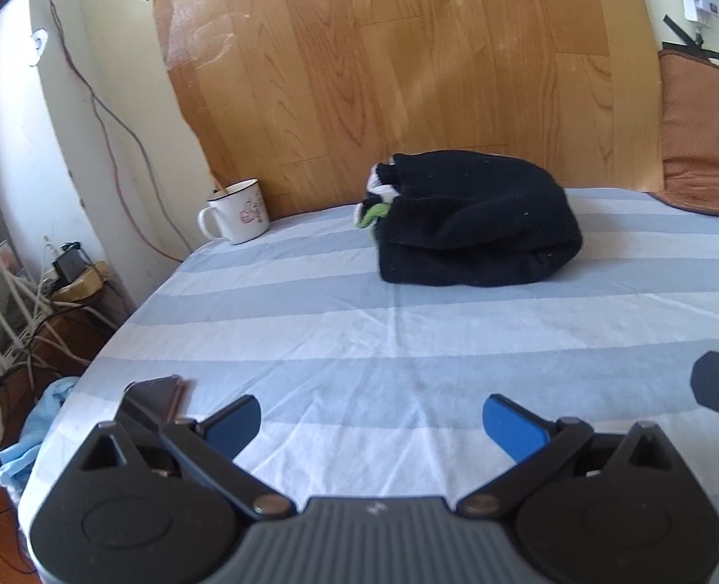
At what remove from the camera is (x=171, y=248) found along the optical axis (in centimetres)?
64.1

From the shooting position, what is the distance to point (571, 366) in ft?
0.634

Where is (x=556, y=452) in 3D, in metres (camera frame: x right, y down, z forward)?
(0.048, 0.038, 0.070)

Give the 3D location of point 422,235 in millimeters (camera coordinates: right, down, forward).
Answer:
(47, -42, 258)

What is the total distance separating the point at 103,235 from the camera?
20.12 inches

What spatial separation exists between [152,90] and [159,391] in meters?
0.516

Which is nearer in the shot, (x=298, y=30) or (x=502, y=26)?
(x=502, y=26)

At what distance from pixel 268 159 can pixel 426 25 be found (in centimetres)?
31.1

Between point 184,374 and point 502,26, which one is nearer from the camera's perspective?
point 184,374

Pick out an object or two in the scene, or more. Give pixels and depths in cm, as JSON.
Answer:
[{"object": "white enamel mug", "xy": [236, 211], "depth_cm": 50.8}, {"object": "power strip", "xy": [81, 284], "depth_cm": 45.6}, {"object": "small black garment", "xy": [478, 222], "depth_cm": 25.0}, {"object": "striped bed sheet", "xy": [368, 330], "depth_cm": 27.6}]

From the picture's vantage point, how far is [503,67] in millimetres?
380

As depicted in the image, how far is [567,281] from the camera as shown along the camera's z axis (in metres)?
0.262

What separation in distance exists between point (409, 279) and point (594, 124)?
1.251 feet

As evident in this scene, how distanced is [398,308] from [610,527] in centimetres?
25.2

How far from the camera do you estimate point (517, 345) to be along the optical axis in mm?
221

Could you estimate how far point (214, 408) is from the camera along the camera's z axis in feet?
0.798

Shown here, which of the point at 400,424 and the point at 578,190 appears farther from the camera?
the point at 578,190

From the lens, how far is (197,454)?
7.3 centimetres
